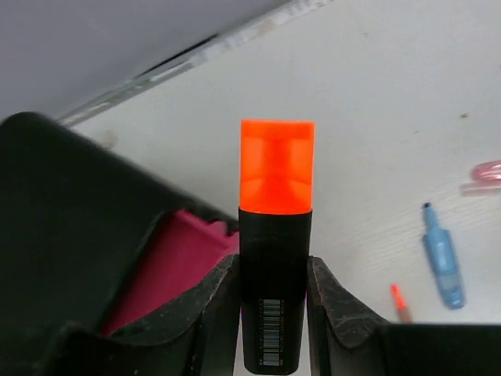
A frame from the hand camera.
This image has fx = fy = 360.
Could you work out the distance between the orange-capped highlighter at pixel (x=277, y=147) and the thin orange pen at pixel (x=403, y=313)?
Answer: About 31.9 cm.
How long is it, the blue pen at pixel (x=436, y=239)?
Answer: About 11.5 cm.
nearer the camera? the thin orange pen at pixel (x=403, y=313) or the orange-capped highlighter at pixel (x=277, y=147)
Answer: The orange-capped highlighter.
